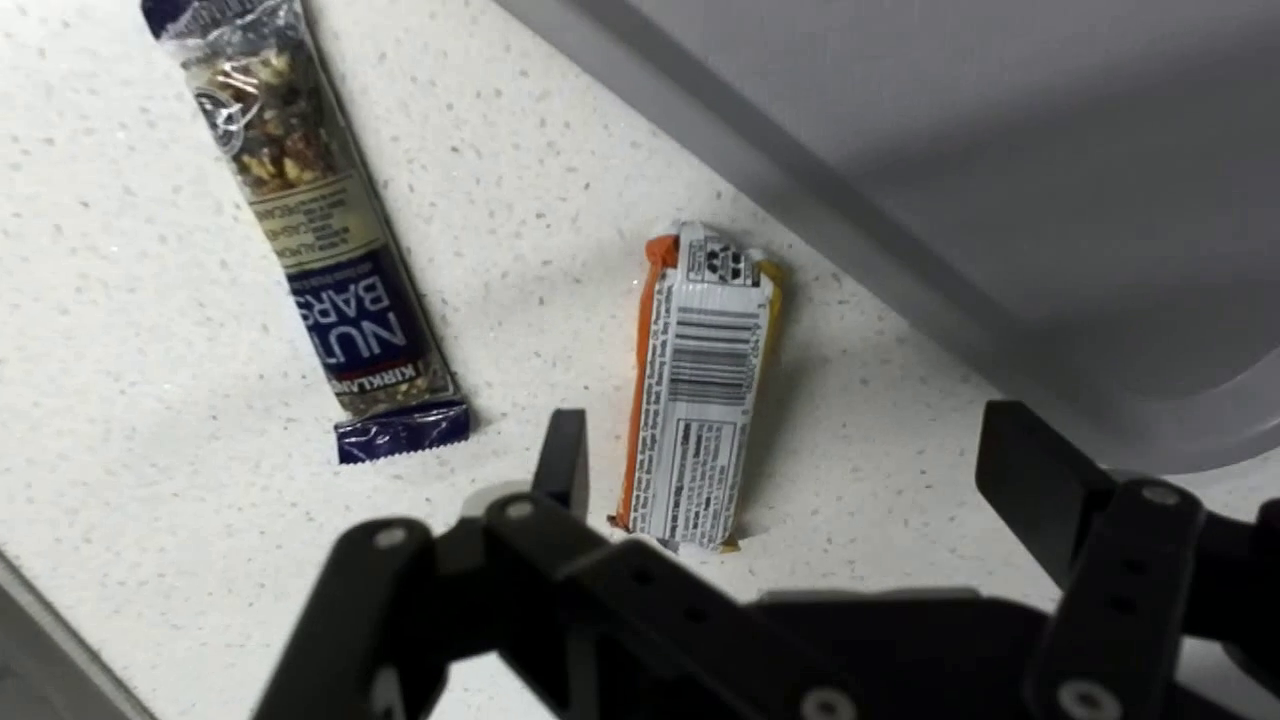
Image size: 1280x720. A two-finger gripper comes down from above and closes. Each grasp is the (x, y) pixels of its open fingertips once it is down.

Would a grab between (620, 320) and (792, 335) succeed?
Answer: Yes

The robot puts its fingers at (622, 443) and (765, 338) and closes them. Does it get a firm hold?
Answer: No

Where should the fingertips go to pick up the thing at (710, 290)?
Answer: [[601, 387], [774, 410]]

